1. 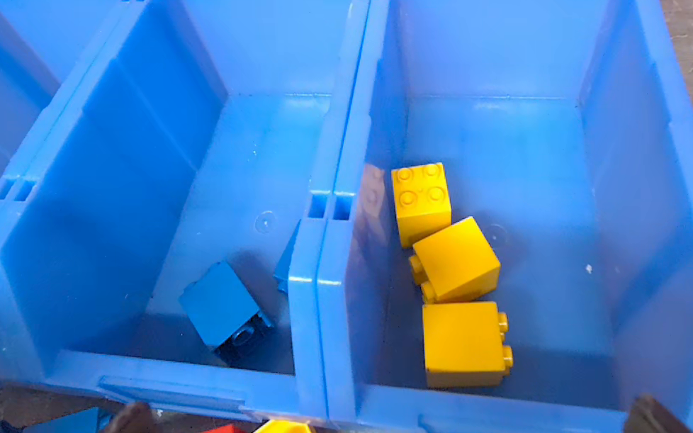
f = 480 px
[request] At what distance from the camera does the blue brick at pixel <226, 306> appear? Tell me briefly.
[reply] That's 27.5 cm.
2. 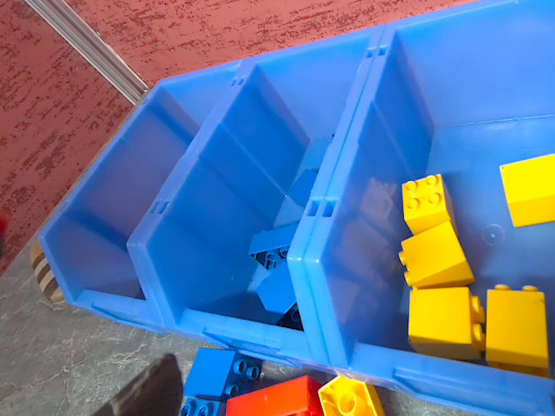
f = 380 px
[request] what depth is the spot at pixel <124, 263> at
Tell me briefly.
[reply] Roughly 44.9 cm.
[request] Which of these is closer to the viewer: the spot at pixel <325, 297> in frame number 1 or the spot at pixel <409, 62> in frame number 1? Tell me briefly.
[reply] Closer: the spot at pixel <325, 297> in frame number 1
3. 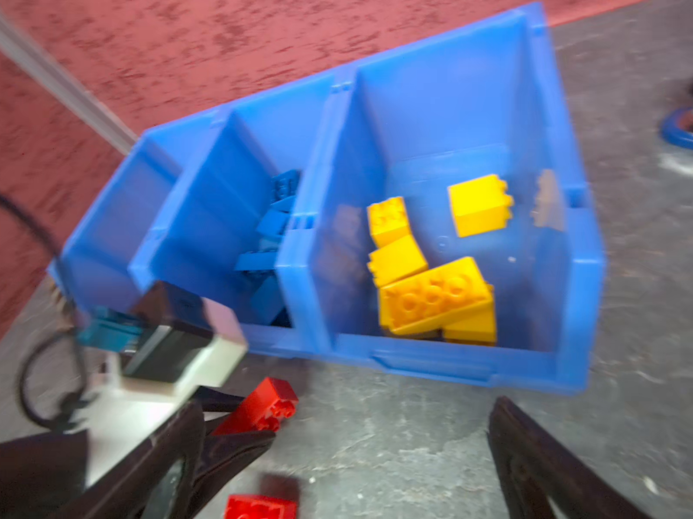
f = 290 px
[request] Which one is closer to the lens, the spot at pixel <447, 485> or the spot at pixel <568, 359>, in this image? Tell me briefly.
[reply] The spot at pixel <568, 359>.
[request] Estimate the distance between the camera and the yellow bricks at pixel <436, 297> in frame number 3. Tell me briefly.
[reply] It's 19.5 cm away.
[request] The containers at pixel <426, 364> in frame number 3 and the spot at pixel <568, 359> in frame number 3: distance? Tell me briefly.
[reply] 7.2 cm or so.
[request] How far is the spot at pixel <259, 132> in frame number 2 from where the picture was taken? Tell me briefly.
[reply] Roughly 37.8 cm from the viewpoint.
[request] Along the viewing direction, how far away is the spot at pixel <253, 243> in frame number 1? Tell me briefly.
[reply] It's roughly 32.8 cm from the lens.
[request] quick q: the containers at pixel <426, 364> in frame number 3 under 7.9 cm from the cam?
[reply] Nope
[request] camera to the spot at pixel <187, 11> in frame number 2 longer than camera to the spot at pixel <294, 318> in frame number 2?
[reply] Yep
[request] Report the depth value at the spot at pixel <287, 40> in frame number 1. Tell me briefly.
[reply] Approximately 34.1 cm.
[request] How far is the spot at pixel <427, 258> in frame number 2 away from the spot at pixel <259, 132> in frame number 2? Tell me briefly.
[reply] The distance is about 20.1 cm.
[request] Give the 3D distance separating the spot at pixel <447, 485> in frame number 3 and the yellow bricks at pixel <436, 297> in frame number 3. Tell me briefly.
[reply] Looks like 11.4 cm.
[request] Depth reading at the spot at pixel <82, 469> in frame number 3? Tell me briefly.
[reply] I'd say 14.1 cm.
